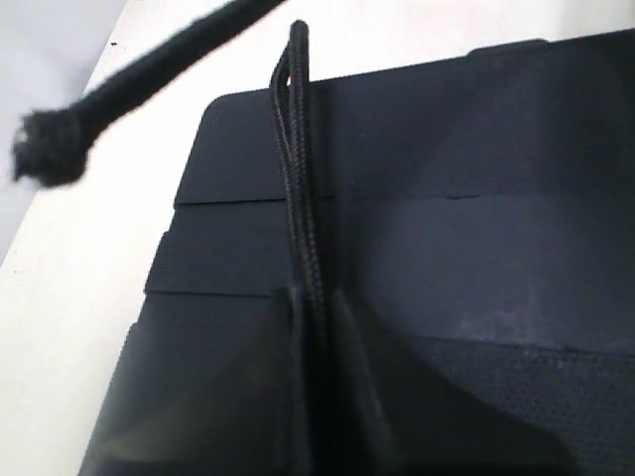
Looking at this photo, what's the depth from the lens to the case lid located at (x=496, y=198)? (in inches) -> 5.7
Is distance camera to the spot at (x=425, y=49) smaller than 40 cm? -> Yes
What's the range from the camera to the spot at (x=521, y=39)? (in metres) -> 0.246
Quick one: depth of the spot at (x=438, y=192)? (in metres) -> 0.155
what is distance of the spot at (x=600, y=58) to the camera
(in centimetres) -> 15.4
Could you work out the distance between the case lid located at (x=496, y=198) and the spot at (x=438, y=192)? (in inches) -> 0.7
